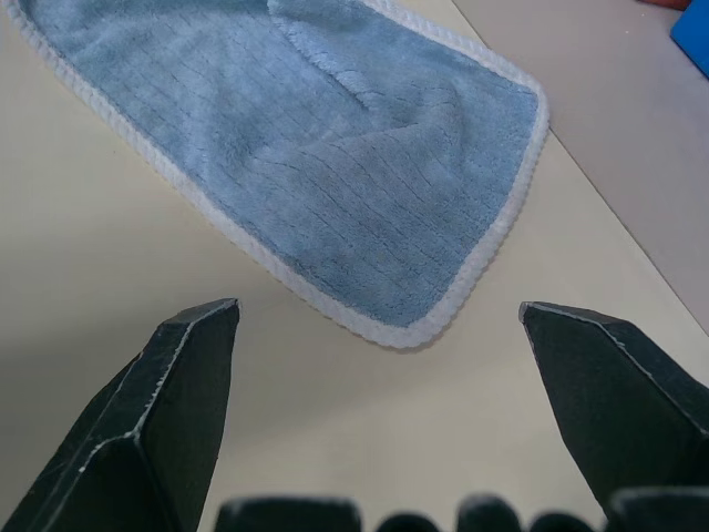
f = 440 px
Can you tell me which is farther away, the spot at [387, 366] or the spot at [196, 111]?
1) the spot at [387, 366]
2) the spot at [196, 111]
2
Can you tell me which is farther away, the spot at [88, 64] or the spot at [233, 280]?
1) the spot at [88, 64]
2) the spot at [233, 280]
1
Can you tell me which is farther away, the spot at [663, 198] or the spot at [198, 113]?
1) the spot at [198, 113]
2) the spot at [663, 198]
2
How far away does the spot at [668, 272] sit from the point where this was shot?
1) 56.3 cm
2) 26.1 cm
2
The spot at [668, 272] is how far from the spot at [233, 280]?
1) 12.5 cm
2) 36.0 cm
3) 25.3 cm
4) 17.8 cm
3
